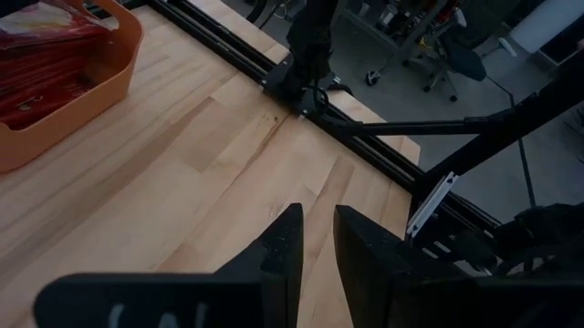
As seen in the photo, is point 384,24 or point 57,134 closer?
point 57,134

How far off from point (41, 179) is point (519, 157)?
13.599 feet

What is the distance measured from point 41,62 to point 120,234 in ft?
0.79

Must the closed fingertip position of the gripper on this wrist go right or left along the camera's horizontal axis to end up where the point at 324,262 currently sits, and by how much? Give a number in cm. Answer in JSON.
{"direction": "right", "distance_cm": 4.0}

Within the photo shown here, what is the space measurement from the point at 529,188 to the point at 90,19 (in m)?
3.62

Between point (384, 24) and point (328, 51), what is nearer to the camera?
point (328, 51)

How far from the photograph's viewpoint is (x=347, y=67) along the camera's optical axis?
107.00 inches

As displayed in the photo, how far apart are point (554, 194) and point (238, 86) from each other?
3783 millimetres

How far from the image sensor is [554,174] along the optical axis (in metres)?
3.36

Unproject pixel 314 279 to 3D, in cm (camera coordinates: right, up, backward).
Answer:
(3.1, -17.6, -46.2)

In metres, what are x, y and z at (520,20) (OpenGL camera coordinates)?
(3.378, 2.192, -4.361)

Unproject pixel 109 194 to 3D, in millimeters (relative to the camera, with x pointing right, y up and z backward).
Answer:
(-248, -37, -393)

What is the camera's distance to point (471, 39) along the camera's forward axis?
10.694 feet

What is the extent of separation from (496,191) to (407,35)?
5.736ft

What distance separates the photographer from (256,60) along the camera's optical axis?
679 millimetres

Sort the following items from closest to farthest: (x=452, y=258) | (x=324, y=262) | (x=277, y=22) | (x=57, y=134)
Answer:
1. (x=57, y=134)
2. (x=324, y=262)
3. (x=452, y=258)
4. (x=277, y=22)

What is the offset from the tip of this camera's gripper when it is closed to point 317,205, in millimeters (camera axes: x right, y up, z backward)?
(32, -52, -436)

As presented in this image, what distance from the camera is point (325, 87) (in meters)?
0.68

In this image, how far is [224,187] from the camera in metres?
0.48

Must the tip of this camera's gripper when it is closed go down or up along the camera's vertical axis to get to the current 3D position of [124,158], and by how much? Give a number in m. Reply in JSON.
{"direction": "up", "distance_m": 0.031}

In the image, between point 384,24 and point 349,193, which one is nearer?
point 349,193

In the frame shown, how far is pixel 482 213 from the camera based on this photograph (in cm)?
69.3

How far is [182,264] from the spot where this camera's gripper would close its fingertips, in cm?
33.9

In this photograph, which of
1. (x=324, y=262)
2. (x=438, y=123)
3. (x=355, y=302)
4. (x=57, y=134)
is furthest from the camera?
(x=438, y=123)

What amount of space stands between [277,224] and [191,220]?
37.4 cm

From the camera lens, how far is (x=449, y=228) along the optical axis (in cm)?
69.0

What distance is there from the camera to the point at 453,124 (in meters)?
0.56
